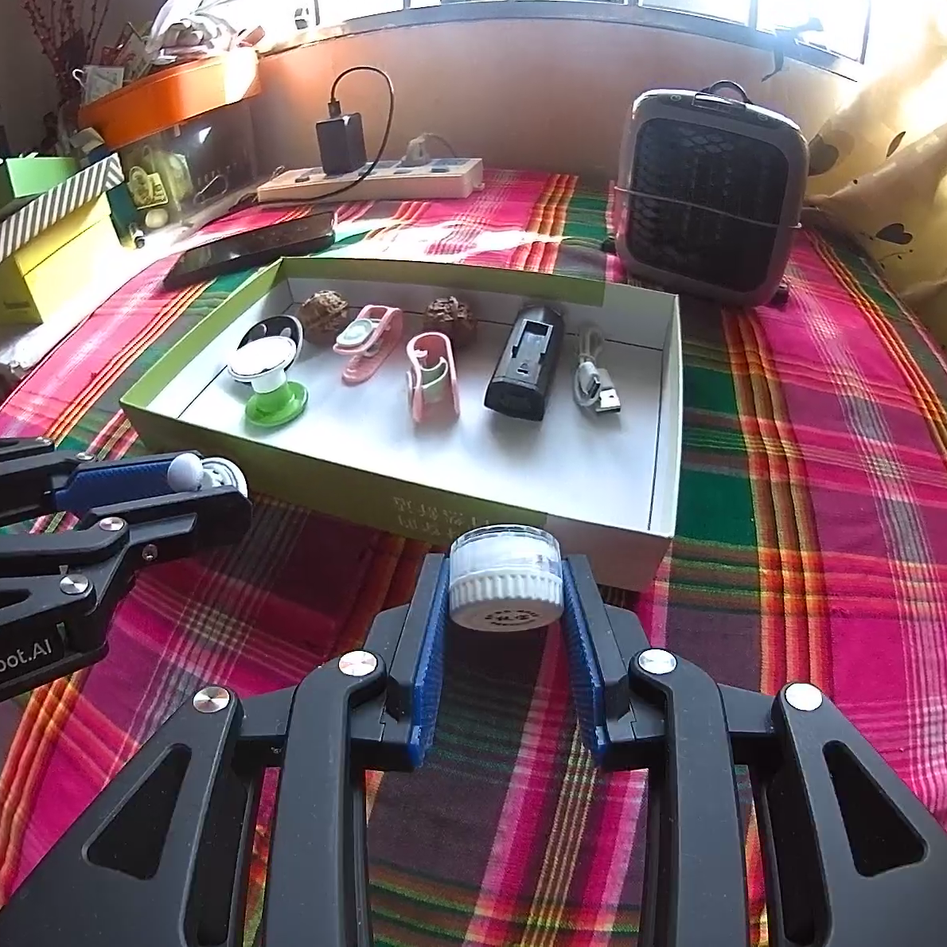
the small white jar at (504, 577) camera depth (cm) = 10.2
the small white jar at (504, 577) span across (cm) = 2.6
